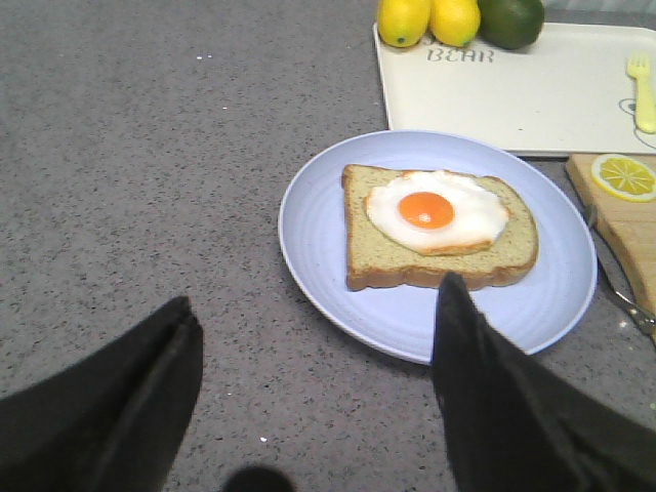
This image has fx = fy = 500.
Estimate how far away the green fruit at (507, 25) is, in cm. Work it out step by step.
Real span: about 6.7 cm
Endpoints: (481, 25), (542, 25)
Apparent span = 542 - 481 = 61 px
Depth = focal length * real span / apparent span = 500 * 6.7 / 61 = 54.9 cm
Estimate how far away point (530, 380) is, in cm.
8.1
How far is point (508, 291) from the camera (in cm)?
36.0
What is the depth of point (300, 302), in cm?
34.9
